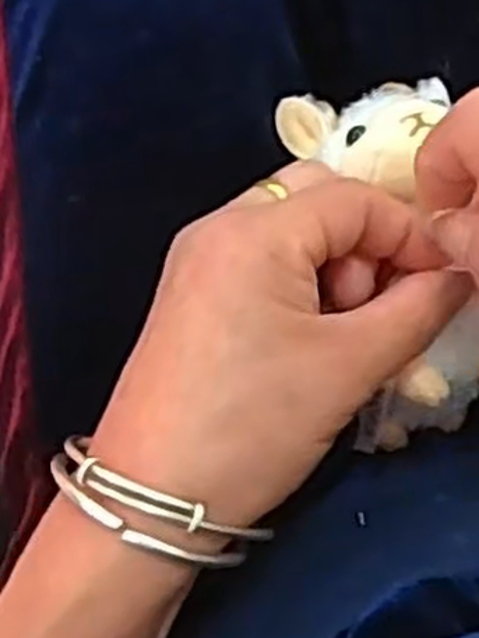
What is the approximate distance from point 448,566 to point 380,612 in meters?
0.03

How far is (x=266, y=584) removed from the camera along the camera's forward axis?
0.33 meters

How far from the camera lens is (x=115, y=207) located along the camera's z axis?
0.32m

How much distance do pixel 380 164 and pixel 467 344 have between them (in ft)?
0.22

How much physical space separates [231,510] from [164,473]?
2.1 centimetres

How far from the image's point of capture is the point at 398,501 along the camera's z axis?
33.7cm

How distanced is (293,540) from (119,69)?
0.16 metres

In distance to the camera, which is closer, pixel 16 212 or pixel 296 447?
pixel 296 447

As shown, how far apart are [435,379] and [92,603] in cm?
13.1

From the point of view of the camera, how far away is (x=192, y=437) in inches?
10.86

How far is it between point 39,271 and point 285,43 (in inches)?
4.50

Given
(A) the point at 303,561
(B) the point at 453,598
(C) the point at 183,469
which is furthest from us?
(A) the point at 303,561

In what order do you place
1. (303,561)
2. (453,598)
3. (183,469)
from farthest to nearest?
(303,561) > (453,598) > (183,469)

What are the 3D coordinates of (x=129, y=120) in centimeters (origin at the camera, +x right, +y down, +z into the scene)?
(-3.5, -6.3, 31.4)

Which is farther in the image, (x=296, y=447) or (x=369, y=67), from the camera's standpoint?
(x=369, y=67)

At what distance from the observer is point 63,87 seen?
31.1 cm

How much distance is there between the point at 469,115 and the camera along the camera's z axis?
0.27 meters

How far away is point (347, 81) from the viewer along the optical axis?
14.09 inches

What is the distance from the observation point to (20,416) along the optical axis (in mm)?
354

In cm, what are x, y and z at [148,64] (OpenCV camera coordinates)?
(-2.8, -8.0, 31.2)

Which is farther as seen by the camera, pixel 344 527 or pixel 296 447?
pixel 344 527

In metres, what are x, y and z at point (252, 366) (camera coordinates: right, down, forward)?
(0.003, 0.013, 0.278)

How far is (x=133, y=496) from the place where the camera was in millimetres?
276
